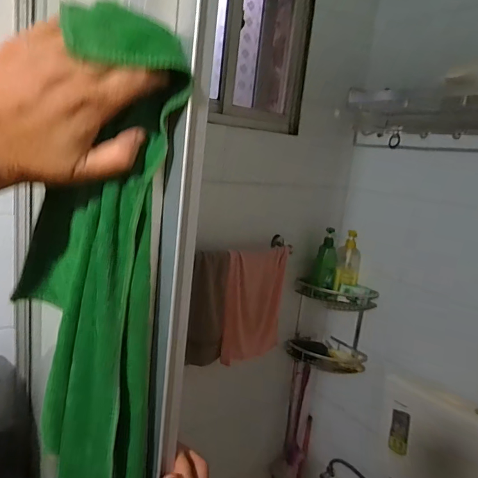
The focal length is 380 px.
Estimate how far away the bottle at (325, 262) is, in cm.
142.8
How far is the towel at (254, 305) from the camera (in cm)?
128.3
